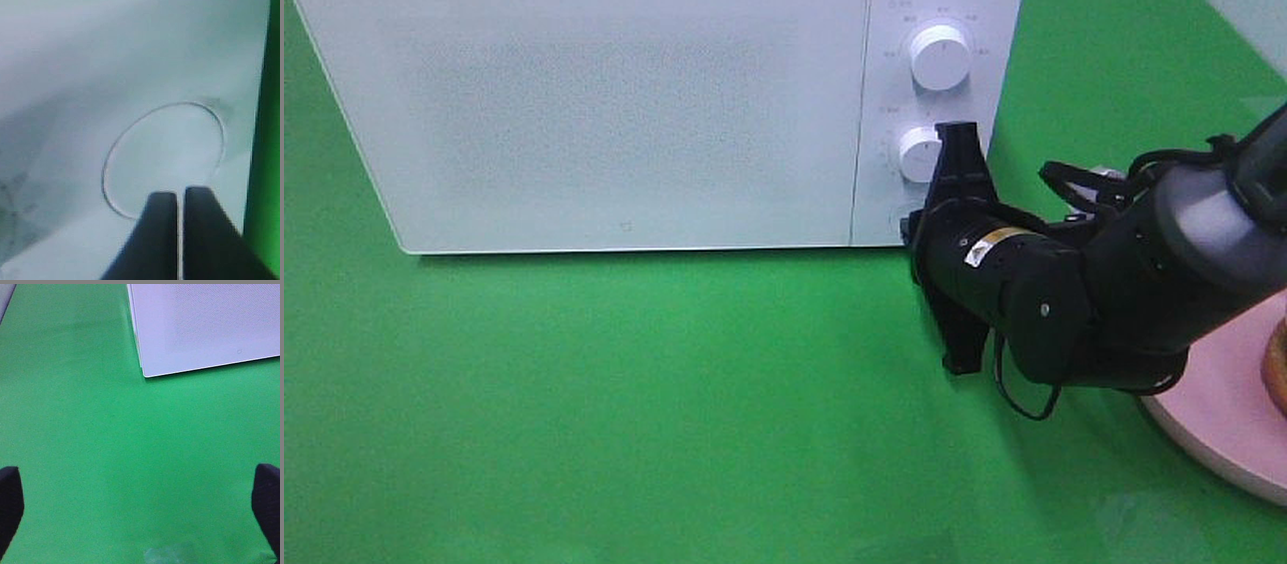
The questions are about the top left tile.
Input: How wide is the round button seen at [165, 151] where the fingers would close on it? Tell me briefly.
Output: roughly 3.4 centimeters
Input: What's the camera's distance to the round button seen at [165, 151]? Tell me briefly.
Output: 13.4 centimeters.
